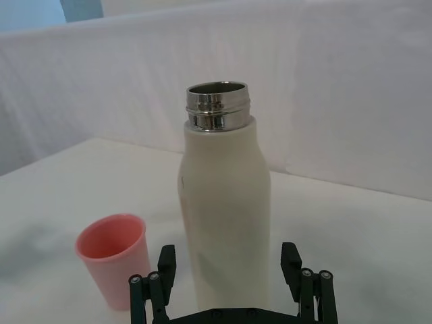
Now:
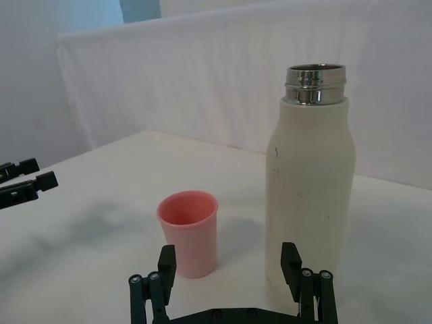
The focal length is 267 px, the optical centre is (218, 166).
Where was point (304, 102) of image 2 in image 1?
[206, 129]
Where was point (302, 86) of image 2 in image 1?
[203, 111]
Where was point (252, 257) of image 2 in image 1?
[190, 280]
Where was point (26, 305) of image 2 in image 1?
out of view
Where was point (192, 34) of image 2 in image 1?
[130, 37]
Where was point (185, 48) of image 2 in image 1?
[124, 52]
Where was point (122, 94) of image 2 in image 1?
[64, 101]
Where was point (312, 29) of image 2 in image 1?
[249, 33]
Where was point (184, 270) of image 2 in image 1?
[113, 304]
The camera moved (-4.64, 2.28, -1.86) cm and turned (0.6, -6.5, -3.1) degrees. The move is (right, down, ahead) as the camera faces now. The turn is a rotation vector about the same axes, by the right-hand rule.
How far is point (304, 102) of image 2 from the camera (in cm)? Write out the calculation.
Same point in image 1: (206, 129)
Lens distortion: small
With the camera's turn undone = (206, 129) rotated by (-0.6, 6.5, 3.1) degrees = (238, 132)
Parallax in x = 238 - 304 = -66 px
Pixels from centre = 238 - 218 = 20 px
Depth = (focal length × move right - pixels from centre × move ahead) / parallax = (267 × (-4.64) - 20 × (-1.86)) / (-66) = (-1238.88 - (-37.2)) / (-66) = -1201.68 / (-66) = 18.2 cm
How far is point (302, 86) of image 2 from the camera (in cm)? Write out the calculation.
Same point in image 1: (203, 111)
Lens distortion: small
With the camera's turn undone = (203, 111) rotated by (-0.6, 6.5, 3.1) degrees = (236, 114)
Parallax in x = 236 - 302 = -66 px
Pixels from centre = 236 - 218 = 18 px
Depth = (focal length × move right - pixels from centre × move ahead) / parallax = (267 × (-4.64) - 18 × (-1.86)) / (-66) = (-1238.88 - (-33.48)) / (-66) = -1205.4 / (-66) = 18.3 cm
